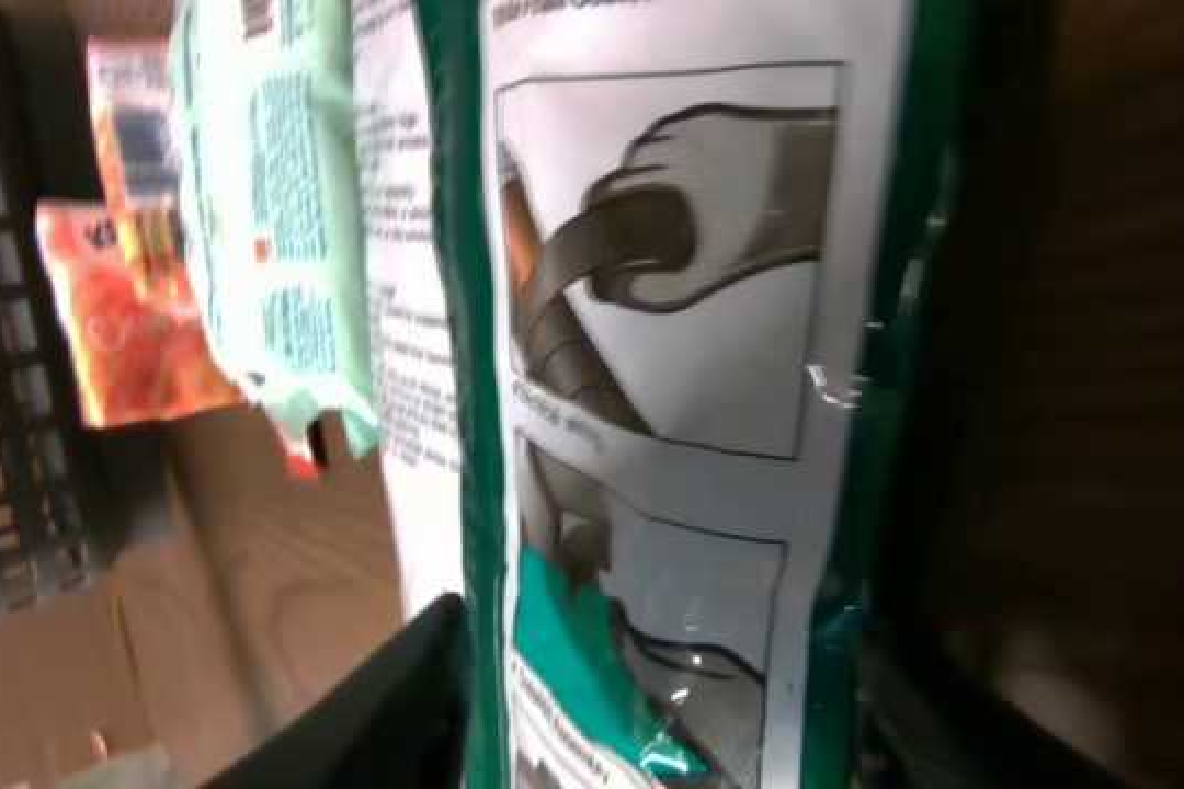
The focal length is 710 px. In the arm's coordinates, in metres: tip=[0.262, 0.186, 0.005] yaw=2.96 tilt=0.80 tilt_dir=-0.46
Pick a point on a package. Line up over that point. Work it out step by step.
Package: pixel (152, 375)
Going straight down, the gripper lands at: (743, 595)
Offset right in the picture ~ -0.229 m
Offset up in the picture ~ 0.004 m
Picture right, in the arm's axes = (cos(yaw), sin(yaw)) = (cos(2.96), sin(2.96)) = (-0.984, 0.181)
Picture up, in the arm's axes = (-sin(yaw), cos(yaw)) = (-0.181, -0.984)
Move = offset right * picture right + offset up * picture up = -0.229 * (-0.984, 0.181) + 0.004 * (-0.181, -0.984) = (0.225, -0.045) m
Goal = tip + move = (0.262, 0.186) + (0.225, -0.045) = (0.487, 0.141) m
Distance to move = sqrt(0.225**2 + (-0.045)**2) = 0.229 m
Lined up already (within 0.02 m)? 0.229 >= 0.02, so no
